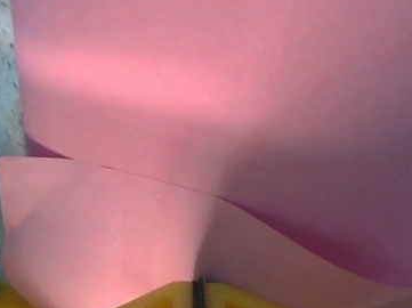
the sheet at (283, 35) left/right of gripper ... right
